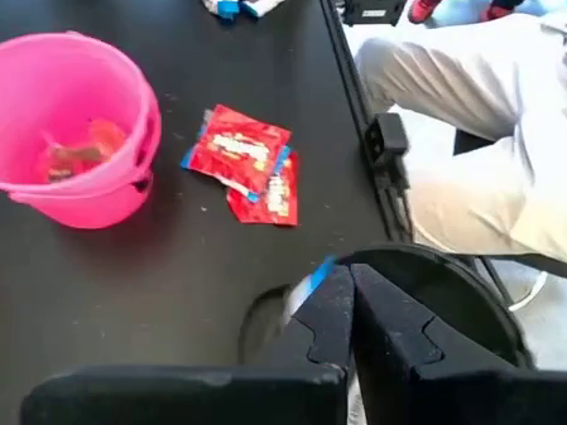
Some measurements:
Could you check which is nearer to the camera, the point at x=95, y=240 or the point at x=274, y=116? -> That would be the point at x=95, y=240.
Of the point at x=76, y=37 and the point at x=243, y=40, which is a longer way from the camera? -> The point at x=243, y=40 is farther.
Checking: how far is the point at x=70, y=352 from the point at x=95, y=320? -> Roughly 3.2 centimeters.
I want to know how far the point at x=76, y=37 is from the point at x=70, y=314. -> ~24.0 centimeters
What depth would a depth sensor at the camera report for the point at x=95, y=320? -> It's 36.9 centimeters away.
